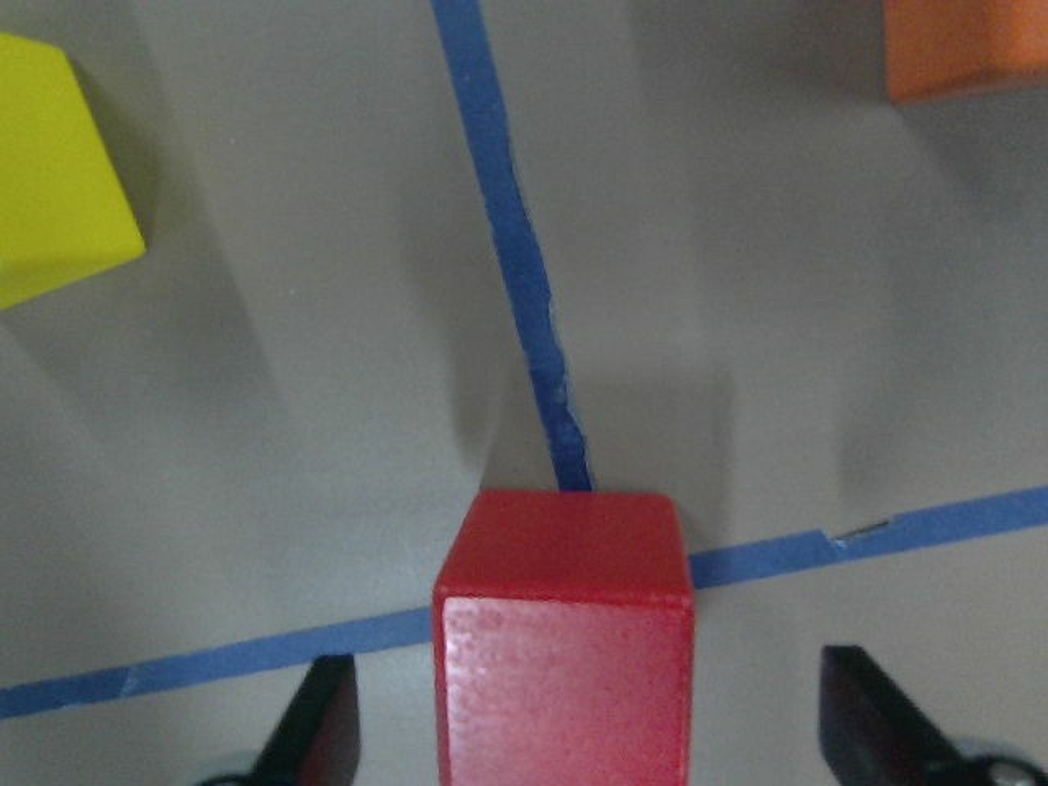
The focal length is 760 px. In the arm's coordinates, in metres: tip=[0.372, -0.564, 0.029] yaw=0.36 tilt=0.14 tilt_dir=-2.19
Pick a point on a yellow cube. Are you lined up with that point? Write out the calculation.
Yellow cube: at (67, 221)
Spot straight below the gripper: (583, 667)
Error right in the image ≈ -0.103 m
Error up in the image ≈ 0.094 m
Image right, in the arm's axes = (cos(yaw), sin(yaw)) = (cos(0.36), sin(0.36)) = (0.936, 0.352)
Image up, in the arm's axes = (-sin(yaw), cos(yaw)) = (-0.352, 0.936)
Move = error right × image right + error up × image up = -0.103 × (0.936, 0.352) + 0.094 × (-0.352, 0.936) = (-0.129, 0.052) m
Goal = tip + move = (0.372, -0.564) + (-0.129, 0.052) = (0.243, -0.512) m
Length of the move = √((-0.129)² + 0.052²) = 0.139 m
Lined up (within 0.02 m)? 0.139 ≥ 0.02, so no
